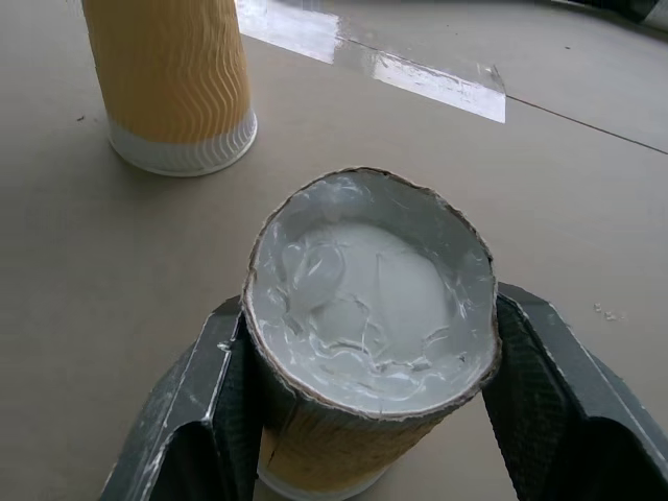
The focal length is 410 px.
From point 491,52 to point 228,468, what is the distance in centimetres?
31.0

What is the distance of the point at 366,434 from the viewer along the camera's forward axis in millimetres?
74

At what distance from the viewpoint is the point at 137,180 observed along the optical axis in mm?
182

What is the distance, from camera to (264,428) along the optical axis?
3.48 inches

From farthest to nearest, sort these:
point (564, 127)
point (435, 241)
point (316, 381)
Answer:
1. point (564, 127)
2. point (435, 241)
3. point (316, 381)

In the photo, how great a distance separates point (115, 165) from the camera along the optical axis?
185 millimetres

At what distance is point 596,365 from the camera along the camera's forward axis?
64 millimetres

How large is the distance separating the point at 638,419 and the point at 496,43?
304 mm

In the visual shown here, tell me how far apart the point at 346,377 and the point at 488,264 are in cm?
3.8

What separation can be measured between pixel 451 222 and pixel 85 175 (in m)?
0.164

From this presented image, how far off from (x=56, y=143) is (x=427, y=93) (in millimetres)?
202

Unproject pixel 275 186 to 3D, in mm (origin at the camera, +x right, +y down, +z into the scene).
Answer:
(-25, -29, 189)

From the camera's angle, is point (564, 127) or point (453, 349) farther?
point (564, 127)

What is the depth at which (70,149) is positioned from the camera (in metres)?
0.187

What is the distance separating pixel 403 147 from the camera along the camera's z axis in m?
0.219

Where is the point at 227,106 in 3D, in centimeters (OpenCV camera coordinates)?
(-4.5, -6.4, 18.3)

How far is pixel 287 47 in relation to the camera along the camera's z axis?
25.6 cm

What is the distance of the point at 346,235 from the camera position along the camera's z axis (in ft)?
0.299

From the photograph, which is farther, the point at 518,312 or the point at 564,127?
the point at 564,127

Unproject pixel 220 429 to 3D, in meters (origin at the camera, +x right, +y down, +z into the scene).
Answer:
(-0.017, 0.027, 0.063)

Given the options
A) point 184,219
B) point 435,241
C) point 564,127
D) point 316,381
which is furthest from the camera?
point 564,127

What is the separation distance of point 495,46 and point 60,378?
0.321 meters

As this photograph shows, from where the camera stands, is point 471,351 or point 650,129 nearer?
point 471,351
